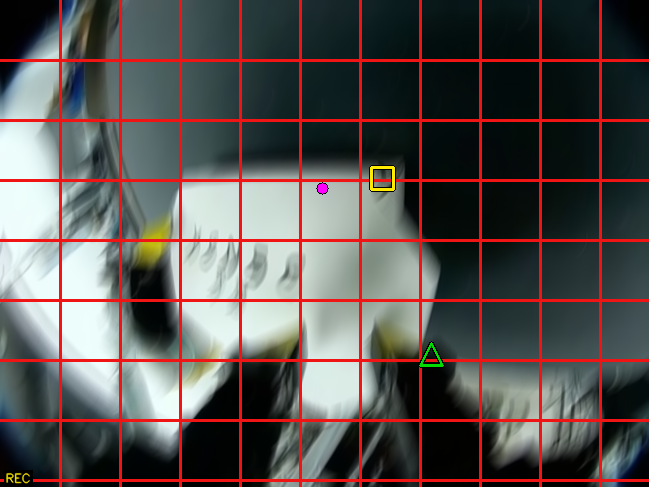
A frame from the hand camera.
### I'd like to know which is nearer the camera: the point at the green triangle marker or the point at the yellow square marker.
the point at the green triangle marker

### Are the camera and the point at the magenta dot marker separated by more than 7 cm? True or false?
true

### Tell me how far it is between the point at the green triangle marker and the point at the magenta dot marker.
9.1 cm

